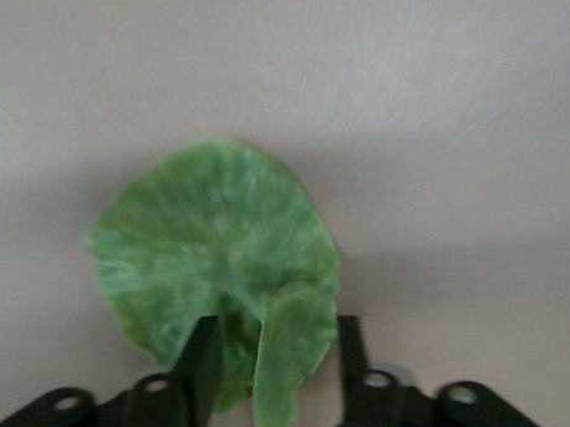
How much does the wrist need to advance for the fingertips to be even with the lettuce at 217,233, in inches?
0.6 inches from the fingertips.

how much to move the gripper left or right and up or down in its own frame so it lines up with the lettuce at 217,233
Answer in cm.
The gripper should go 2.3 centimeters to the left and 3.3 centimeters up.

